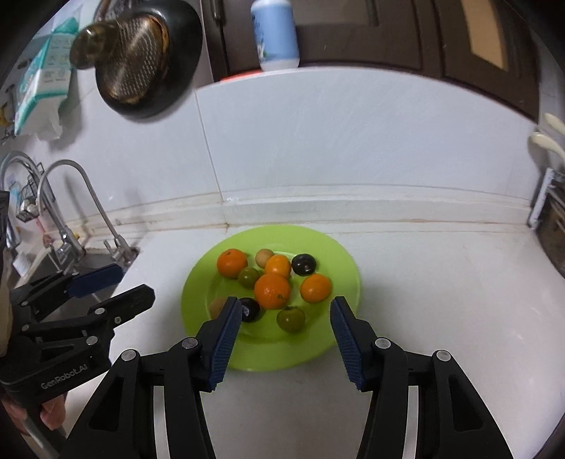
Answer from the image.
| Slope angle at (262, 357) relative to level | 15° |
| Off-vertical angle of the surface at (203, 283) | 73° |
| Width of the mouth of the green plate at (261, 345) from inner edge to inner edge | 20cm |
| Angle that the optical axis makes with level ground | 37° |
